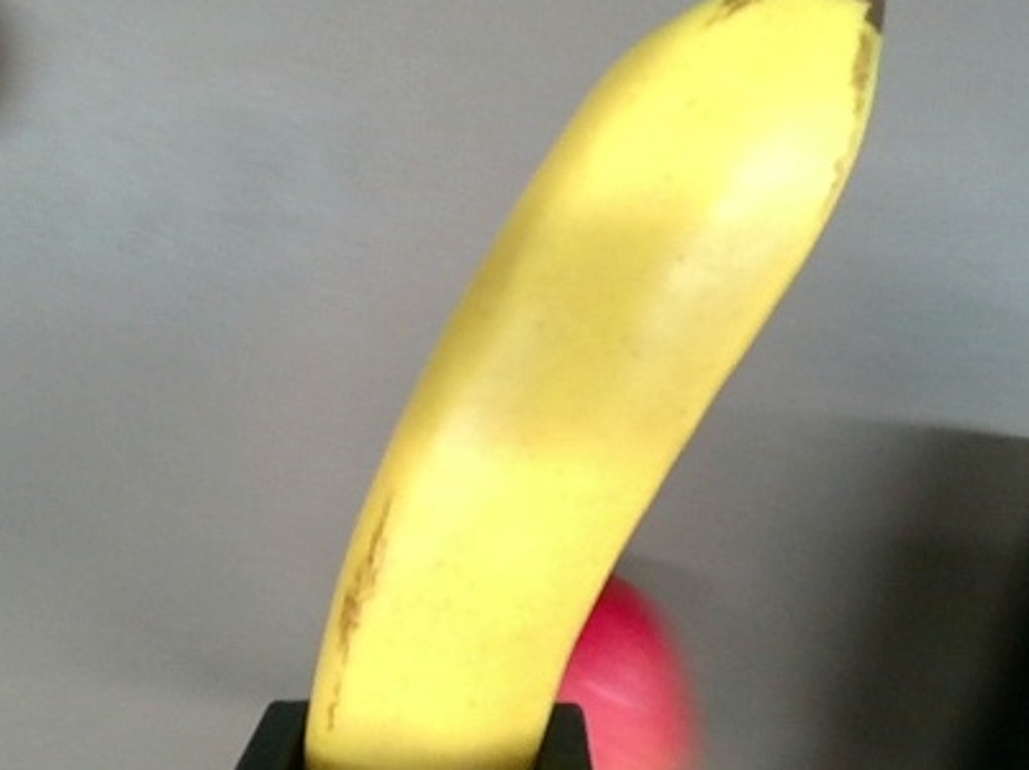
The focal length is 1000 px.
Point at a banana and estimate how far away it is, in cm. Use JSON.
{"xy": [671, 214], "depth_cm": 11.7}
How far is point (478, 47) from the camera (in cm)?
31.7
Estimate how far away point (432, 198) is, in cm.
32.5
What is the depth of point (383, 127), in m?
0.32
